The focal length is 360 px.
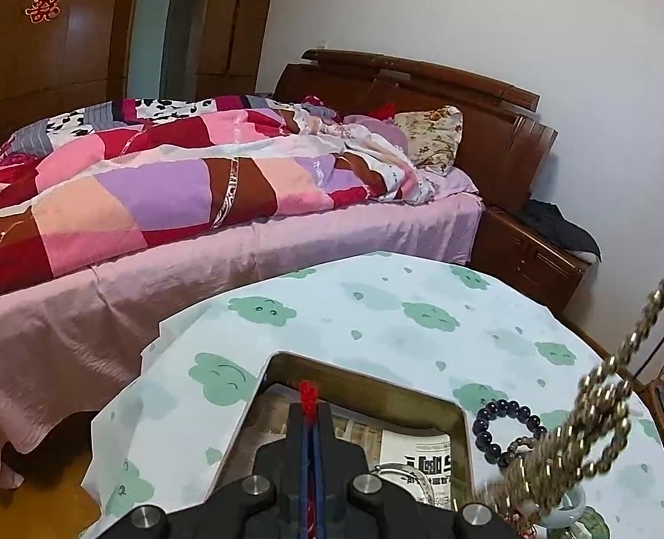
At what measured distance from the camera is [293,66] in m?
2.486

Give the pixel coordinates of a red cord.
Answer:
(307, 395)

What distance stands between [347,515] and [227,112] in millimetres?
1282

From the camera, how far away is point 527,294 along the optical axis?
54.03 inches

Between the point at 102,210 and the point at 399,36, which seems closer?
the point at 102,210

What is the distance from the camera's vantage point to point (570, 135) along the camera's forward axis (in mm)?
1372

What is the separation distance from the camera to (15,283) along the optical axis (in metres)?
0.463

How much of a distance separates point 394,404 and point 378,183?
102.1 centimetres

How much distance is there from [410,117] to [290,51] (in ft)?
5.620

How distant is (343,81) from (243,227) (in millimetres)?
1777

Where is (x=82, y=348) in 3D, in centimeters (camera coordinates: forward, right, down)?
(55.2, -48.1, 13.8)

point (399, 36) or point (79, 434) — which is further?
point (399, 36)

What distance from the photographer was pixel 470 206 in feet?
4.723

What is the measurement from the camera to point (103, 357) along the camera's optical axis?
59.0 centimetres

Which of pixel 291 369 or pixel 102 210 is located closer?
pixel 291 369

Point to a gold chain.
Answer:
(596,414)

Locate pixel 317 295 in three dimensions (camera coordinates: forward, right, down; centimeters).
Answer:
(38.1, -1.5, 2.8)

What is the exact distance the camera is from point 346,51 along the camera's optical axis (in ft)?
7.216

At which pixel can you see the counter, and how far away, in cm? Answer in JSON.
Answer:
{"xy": [417, 298], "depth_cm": 41.5}

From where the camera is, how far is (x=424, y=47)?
1834 millimetres
